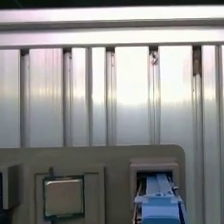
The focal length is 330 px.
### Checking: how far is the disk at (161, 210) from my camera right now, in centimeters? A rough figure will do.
About 14 centimeters.

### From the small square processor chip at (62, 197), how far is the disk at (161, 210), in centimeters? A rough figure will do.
Just about 16 centimeters.

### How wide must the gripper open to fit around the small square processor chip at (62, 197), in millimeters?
Around 32 millimeters across.

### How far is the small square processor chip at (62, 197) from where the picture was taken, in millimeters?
Maybe 284 millimeters.

